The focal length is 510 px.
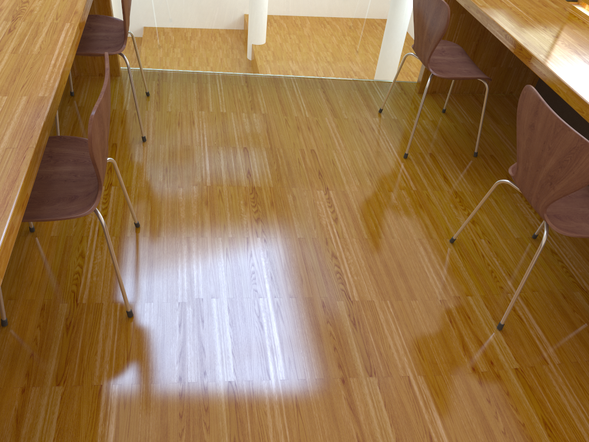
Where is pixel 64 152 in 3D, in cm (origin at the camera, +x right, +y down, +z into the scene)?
(-70, -21, 156)

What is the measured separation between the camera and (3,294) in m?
1.61

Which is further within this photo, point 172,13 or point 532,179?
point 172,13

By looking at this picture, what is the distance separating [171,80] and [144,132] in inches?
20.3

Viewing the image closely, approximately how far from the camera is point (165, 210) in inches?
77.6

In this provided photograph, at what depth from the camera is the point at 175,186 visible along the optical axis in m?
2.08

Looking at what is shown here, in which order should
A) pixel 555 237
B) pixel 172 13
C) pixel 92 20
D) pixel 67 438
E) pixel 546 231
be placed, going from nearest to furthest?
pixel 67 438 < pixel 546 231 < pixel 555 237 < pixel 92 20 < pixel 172 13

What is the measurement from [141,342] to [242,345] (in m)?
0.30

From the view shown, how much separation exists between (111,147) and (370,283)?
50.4 inches

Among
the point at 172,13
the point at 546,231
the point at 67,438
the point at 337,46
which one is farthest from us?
the point at 337,46

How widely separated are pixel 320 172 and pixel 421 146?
576 millimetres

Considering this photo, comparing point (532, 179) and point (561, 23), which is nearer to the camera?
point (532, 179)

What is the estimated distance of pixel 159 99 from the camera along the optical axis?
258 centimetres

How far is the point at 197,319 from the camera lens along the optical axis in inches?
63.4

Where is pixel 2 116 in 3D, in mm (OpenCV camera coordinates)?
(-732, -261, 1276)

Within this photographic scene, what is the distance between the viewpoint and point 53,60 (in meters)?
1.51

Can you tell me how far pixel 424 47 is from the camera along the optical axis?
7.25 ft

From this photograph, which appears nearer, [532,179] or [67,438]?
[67,438]

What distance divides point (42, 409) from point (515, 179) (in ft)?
5.07

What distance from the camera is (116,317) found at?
159 cm

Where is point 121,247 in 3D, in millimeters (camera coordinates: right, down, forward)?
(-612, 93, 1807)

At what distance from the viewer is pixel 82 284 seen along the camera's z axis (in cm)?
167

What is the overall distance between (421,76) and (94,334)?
2.17m
